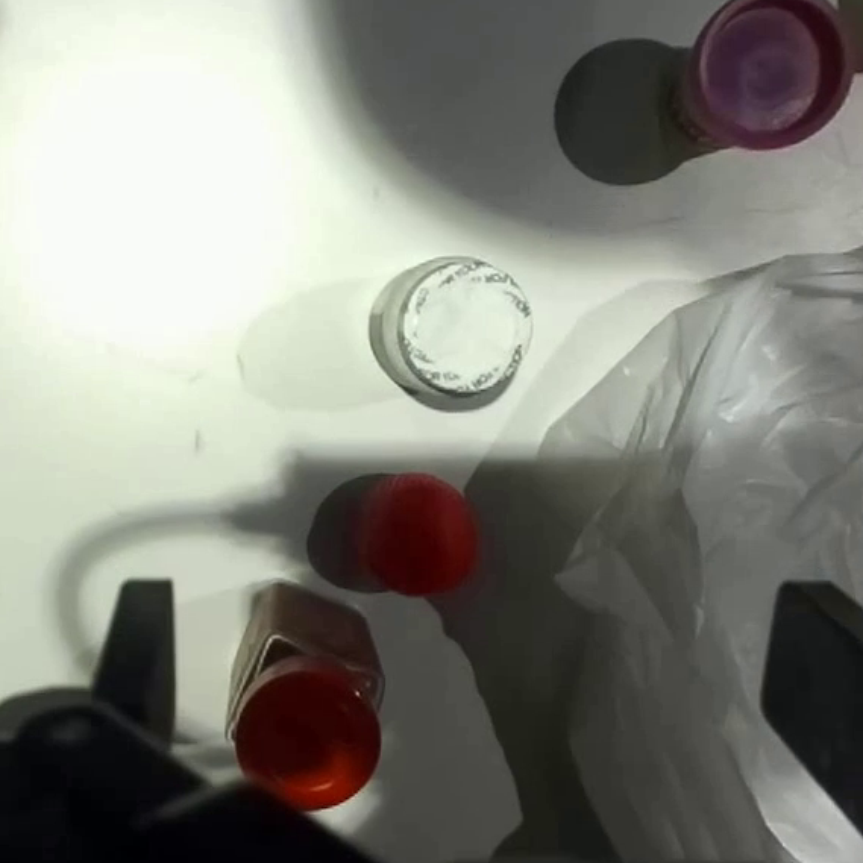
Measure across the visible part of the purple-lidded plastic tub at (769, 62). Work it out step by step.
Actual size ≈ 5.1 cm
Opposite edges: (684, 66), (851, 66)
Apparent size = 851 − 684 = 167 px
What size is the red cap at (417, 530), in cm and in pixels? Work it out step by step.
Actual size ≈ 4.4 cm
Opposite edges: (417, 473), (417, 595)
Apparent size = 595 − 473 = 122 px
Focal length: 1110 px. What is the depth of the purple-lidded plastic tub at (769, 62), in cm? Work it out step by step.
Depth = focal length × actual size / apparent size = 1110 × 5.1 / 167 = 33.9 cm
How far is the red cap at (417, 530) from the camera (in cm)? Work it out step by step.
Depth = focal length × actual size / apparent size = 1110 × 4.4 / 122 = 40.0 cm
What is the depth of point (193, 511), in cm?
43.8
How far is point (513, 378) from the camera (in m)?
0.428
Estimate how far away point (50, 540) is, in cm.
44.2
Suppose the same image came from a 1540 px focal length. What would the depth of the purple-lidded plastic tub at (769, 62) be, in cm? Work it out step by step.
Depth = focal length × actual size / apparent size = 1540 × 5.1 / 167 = 47.0 cm
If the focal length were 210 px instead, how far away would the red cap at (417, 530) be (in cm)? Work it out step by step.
Depth = focal length × actual size / apparent size = 210 × 4.4 / 122 = 7.6 cm
